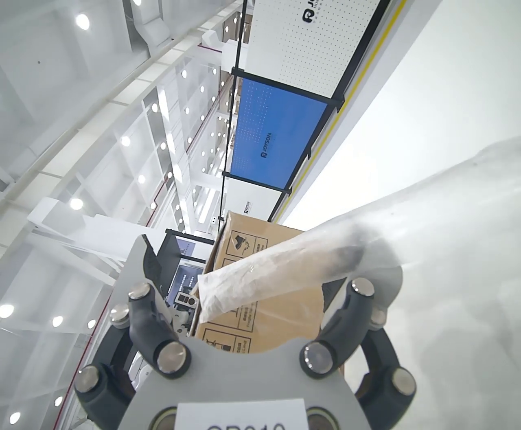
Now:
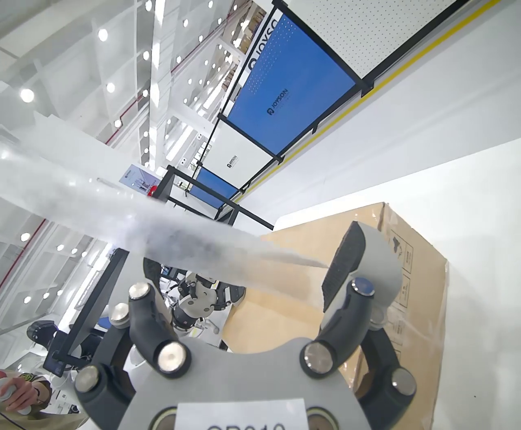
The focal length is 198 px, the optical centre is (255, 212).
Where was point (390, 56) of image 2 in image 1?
[350, 69]
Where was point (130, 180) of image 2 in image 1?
hidden
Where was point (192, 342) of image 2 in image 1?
on the gripper
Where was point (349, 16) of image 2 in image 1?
[299, 54]
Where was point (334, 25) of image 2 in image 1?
[290, 67]
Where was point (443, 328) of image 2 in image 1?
hidden
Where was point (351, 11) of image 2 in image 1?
[299, 50]
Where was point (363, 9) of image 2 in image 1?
[308, 44]
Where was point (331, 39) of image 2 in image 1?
[293, 79]
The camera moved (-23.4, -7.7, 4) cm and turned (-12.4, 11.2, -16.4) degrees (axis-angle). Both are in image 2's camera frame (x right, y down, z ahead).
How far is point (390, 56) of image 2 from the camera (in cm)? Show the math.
In image 1: (350, 69)
Lens distortion: too large to triangulate
Estimated depth ~ 164.3 cm
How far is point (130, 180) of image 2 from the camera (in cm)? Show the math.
In image 1: hidden, so can't triangulate
Estimated depth ~ 367.6 cm
